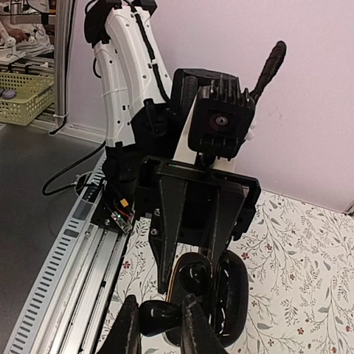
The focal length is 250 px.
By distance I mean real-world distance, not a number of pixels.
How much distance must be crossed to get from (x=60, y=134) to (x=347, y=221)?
0.936 m

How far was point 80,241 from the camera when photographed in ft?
1.444

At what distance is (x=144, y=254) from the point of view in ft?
1.514

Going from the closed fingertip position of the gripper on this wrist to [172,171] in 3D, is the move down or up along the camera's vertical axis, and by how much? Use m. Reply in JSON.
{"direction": "up", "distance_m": 0.056}

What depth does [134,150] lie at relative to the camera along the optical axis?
433mm

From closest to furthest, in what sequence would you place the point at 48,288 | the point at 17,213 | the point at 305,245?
1. the point at 48,288
2. the point at 17,213
3. the point at 305,245

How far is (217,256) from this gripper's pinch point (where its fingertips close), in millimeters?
62

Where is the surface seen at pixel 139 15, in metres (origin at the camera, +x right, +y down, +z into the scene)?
(-0.053, -0.248, 0.328)

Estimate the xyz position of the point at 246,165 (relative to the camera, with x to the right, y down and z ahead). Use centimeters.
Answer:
(20.3, -3.3, 72.3)

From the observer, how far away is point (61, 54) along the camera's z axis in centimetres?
53.4

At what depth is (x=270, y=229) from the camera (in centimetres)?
58.9

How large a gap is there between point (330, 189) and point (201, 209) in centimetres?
73.3

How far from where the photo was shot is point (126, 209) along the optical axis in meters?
0.508

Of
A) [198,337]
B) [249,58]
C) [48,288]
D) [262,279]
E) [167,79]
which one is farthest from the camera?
[249,58]

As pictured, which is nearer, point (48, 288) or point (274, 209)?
point (48, 288)

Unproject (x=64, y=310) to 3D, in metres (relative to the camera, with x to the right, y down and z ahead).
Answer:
(-0.178, 0.218, 0.339)

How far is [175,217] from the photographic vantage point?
163mm

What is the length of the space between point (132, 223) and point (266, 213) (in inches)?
13.80

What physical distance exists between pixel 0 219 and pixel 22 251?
9.2cm

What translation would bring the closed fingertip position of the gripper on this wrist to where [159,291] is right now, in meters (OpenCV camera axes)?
(-0.003, 0.016, 0.044)

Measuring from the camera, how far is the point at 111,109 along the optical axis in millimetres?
420

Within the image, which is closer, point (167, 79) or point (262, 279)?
point (167, 79)

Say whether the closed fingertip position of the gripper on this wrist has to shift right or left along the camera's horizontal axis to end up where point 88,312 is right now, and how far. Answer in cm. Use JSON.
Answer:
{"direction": "left", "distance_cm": 13.3}

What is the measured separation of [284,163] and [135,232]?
477 mm

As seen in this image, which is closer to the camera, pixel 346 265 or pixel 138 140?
pixel 138 140

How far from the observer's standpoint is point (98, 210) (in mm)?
495

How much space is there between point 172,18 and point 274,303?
64.4 cm
